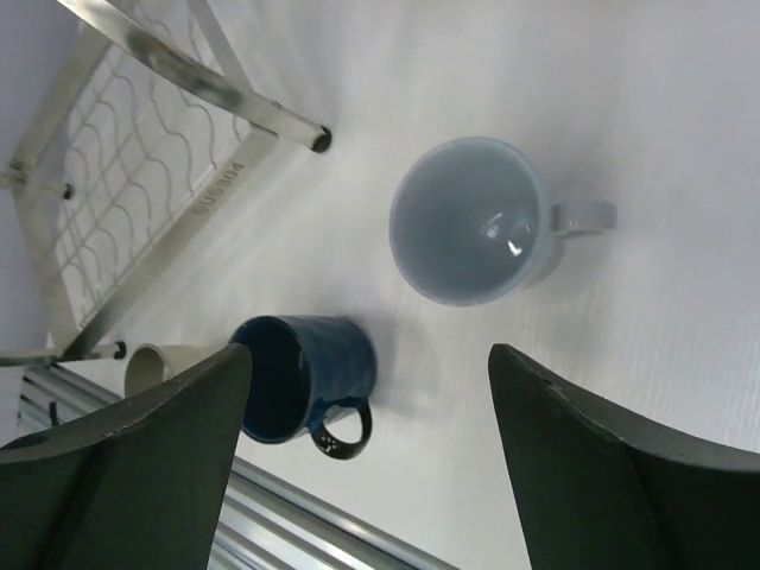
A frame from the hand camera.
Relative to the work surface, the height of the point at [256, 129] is 2.7 inches.
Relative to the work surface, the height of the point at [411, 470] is 0.0 inches.
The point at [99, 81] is 2.0 inches above the work surface.
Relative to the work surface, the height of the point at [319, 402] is 3.0 inches.
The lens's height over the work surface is 12.4 inches.
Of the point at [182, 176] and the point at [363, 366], the point at [363, 366] is lower.
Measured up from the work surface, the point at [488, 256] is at 0.9 inches.
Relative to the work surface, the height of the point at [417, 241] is 3.2 inches.
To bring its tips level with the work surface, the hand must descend 7.5 inches.
